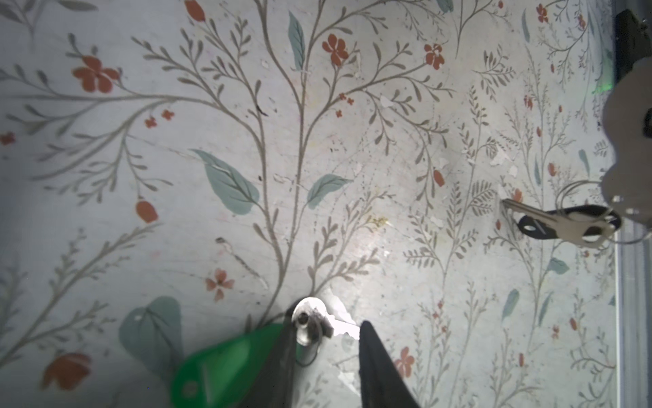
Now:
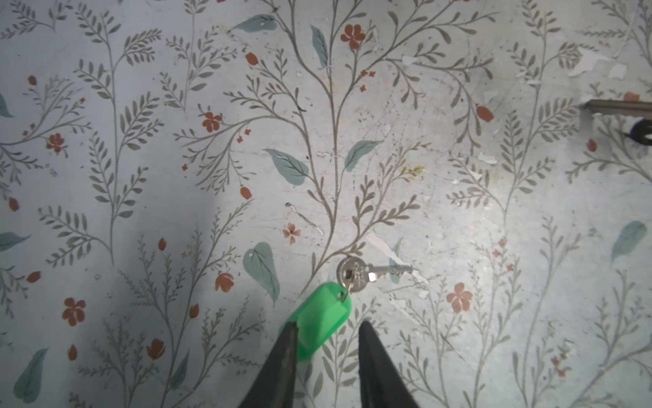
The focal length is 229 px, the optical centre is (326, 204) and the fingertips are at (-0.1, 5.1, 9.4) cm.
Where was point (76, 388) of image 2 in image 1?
out of view
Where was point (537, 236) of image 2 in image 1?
[463, 299]
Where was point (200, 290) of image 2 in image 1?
out of view
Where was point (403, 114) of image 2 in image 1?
[374, 157]
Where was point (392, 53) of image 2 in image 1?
[372, 88]
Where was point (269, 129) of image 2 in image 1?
[206, 123]
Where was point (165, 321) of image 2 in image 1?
out of view
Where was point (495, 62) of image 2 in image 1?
[449, 133]
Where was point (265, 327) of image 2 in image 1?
out of view
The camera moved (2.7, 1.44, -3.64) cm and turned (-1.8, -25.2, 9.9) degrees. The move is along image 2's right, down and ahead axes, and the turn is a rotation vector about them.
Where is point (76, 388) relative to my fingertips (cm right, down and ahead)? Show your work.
In image 1: out of view, so can't triangulate
Depth by eye: about 14.1 cm
Right of the camera: about -15.5 cm
Down from the camera: about 10.6 cm
From the fingertips = (right, down, depth) - fingertips = (-15.5, 10.6, 14.1) - (-0.1, 5.1, 9.4) = (-15.4, 5.5, 4.7) cm
Between the fingers? no
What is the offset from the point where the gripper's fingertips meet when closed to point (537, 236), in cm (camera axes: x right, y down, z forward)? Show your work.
In image 1: (463, 299)
Lens distortion: small
Without the rotation = (463, 299) rotated by (1.8, 25.2, -9.9) degrees = (689, 291)
Parallax in x = 689 - 537 = 152 px
Pixels from centre = 689 - 326 = 363 px
Depth = (focal length * move right - pixels from centre * move ahead) / parallax = (229 * 2.7 - 363 * (-3.64)) / 152 = (618.3 - (-1321.32)) / 152 = 1939.62 / 152 = 12.8 cm
Right of the camera = (x - centre x) * depth / focal length = (537 - 326) * 12.8 / 229 = 11.8 cm
Down from the camera = (y - centre y) * depth / focal length = (236 - 204) * 12.8 / 229 = 1.8 cm
From the fingertips = (right, down, depth) - fingertips = (11.8, 1.8, 12.8) - (-0.1, 5.1, 9.4) = (11.9, -3.3, 3.4) cm
Between the fingers? no
